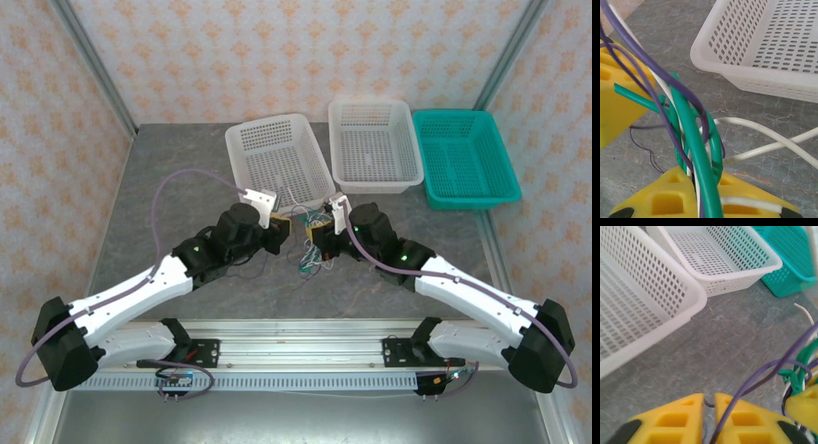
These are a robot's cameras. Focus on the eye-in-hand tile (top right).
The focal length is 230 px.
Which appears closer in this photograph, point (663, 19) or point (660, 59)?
point (660, 59)

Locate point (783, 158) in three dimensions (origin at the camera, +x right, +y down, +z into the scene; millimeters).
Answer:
(95, 63, 290)

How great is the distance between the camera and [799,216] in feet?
0.205

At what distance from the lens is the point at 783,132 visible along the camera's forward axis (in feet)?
1.007

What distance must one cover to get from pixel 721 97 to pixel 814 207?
0.651ft

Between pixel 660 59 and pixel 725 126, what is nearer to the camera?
pixel 725 126

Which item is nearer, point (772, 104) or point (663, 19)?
point (772, 104)

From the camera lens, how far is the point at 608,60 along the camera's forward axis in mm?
116

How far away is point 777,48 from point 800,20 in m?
0.069

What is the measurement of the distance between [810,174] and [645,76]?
0.784ft

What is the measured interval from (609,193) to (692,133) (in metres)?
0.355

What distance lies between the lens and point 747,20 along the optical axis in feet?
1.231

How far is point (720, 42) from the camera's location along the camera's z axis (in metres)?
0.326

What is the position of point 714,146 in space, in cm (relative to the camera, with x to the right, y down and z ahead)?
(0.2, 1.3, 7.7)

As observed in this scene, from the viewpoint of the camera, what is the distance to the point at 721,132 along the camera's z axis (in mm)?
339

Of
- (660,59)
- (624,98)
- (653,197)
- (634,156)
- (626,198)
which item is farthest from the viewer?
(660,59)

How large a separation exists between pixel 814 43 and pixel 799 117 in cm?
12.8

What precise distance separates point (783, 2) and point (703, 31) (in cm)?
21.5

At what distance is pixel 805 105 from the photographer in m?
0.315

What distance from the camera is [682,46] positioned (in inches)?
18.61

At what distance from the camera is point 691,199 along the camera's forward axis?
7.0 cm

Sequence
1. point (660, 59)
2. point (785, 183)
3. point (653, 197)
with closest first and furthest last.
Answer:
1. point (653, 197)
2. point (785, 183)
3. point (660, 59)

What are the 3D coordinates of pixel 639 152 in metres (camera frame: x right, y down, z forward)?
(-0.116, 0.071, 0.374)
